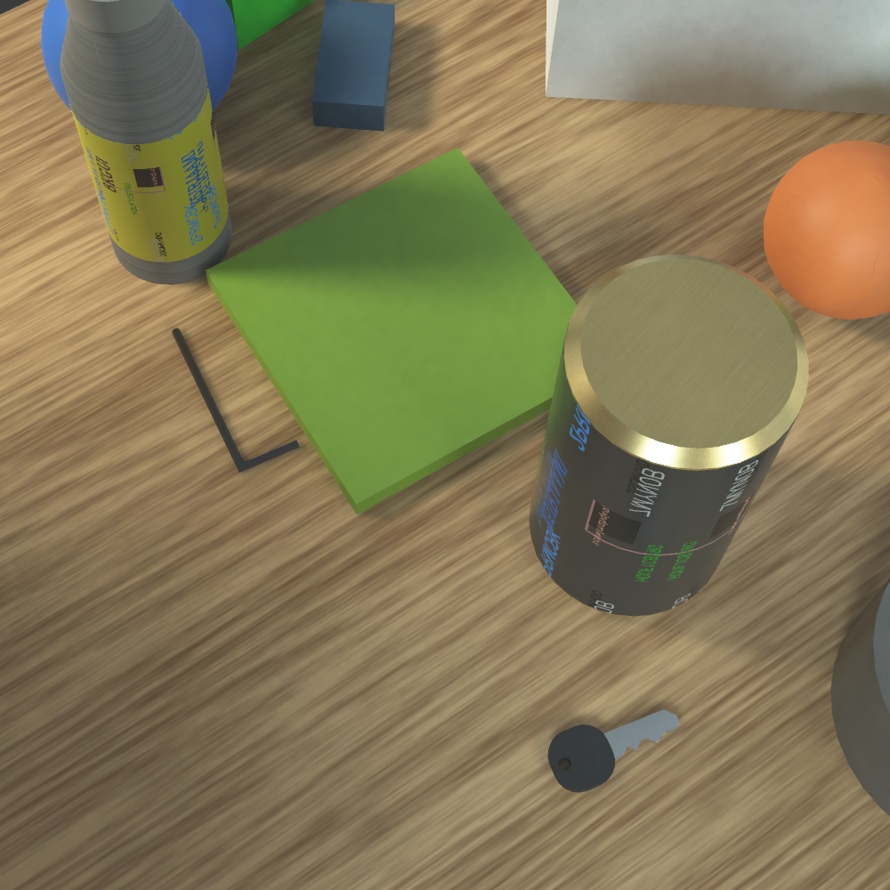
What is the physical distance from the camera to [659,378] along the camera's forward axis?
0.396 metres

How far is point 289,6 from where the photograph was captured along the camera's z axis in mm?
596

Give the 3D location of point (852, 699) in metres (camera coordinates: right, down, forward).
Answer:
(0.125, 0.078, 0.463)

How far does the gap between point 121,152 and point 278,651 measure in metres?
0.167

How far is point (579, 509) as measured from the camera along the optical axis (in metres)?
0.438

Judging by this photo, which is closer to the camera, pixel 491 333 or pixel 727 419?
pixel 727 419

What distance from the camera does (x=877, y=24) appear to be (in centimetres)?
54.5

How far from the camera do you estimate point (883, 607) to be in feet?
1.472

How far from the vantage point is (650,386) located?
39.5 centimetres

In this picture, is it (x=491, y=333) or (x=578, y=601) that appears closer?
(x=578, y=601)

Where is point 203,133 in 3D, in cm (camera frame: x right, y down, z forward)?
(-7.8, -10.1, 48.8)

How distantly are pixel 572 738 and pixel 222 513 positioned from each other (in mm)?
139

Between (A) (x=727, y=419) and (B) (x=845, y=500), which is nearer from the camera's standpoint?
(A) (x=727, y=419)

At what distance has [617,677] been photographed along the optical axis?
0.487m

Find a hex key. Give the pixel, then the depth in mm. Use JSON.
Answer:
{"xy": [219, 417], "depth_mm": 520}

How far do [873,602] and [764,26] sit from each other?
0.219 m

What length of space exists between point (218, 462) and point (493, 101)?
18.5 centimetres

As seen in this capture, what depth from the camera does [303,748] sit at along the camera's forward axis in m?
0.473
